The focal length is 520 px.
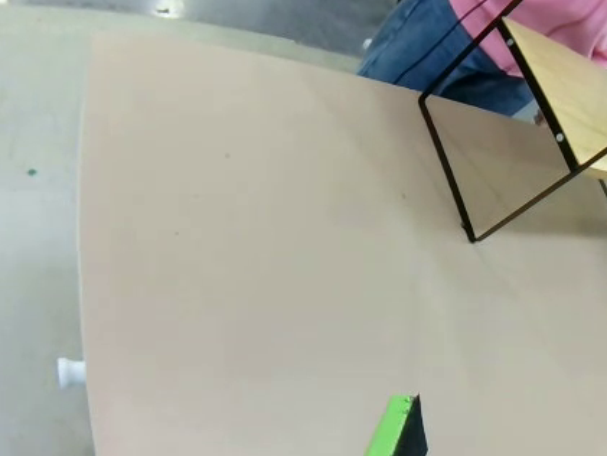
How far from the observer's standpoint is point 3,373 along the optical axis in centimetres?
102.5

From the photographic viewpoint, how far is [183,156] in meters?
0.509

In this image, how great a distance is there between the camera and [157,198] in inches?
18.22

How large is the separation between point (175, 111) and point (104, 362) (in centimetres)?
28.6

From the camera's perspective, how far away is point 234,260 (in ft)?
1.596

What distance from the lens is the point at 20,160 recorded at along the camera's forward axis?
1.320 meters

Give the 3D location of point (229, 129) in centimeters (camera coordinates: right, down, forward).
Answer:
(-8.2, -11.0, 56.7)

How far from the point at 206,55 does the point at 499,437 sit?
569 millimetres

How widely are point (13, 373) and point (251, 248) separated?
87.0cm

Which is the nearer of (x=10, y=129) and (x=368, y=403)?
(x=368, y=403)

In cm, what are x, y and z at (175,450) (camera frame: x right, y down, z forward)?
(-9.6, 15.9, 34.6)

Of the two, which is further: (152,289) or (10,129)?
(10,129)

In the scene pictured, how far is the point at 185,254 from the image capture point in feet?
1.484

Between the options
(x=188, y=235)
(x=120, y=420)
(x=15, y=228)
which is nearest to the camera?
(x=120, y=420)

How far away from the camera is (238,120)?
58.1 cm

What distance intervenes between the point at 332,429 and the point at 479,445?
18.2 cm

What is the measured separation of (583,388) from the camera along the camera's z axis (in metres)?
0.630

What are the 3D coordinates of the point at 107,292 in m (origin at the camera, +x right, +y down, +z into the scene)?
(-0.152, 0.047, 0.382)

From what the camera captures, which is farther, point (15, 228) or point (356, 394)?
point (15, 228)

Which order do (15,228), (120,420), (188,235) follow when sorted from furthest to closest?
(15,228), (188,235), (120,420)

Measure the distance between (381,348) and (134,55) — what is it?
0.419 m

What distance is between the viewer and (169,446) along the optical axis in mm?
346

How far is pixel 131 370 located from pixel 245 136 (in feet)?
0.995
